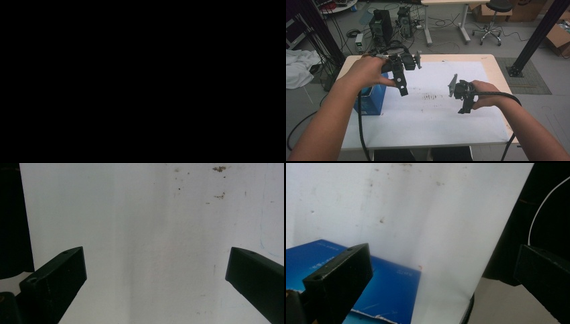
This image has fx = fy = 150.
Input: Depth estimate for the speckled sheet at (151,223), please. (Unit: millimetres) Answer in a sentence.
Output: The camera is separated from the speckled sheet at (151,223) by 186 mm.
Input: Camera-to-spot at pixel (75,229) range? (Unit: millimetres) Answer in a sentence.
Output: Measured from the camera, the spot at pixel (75,229) is 181 mm away.
Input: Work out how far the spot at pixel (262,245) is from the camera's viewpoint. (Unit: millimetres) Answer in a sentence.
Output: The camera sees the spot at pixel (262,245) at a depth of 199 mm.
Input: What is the distance between the camera and the spot at pixel (221,271)? (Unit: millimetres) Answer in a sentence.
Output: From where the picture was taken, the spot at pixel (221,271) is about 201 mm away.
Input: What depth does the camera see the spot at pixel (207,190) at? (Unit: millimetres) Answer in a sentence.
Output: The scene depth at the spot at pixel (207,190) is 184 mm.
Input: Quick sanity check: the spot at pixel (234,293) more than 500 mm out from the camera? (yes/no)
Output: no
Input: What is the distance between the camera and the spot at pixel (170,263)? (Unit: millimetres) Answer in a sentence.
Output: The distance from the camera to the spot at pixel (170,263) is 195 mm.
Input: Less than 400 mm from the camera: is that where the spot at pixel (239,184) is? (yes/no)
Output: yes
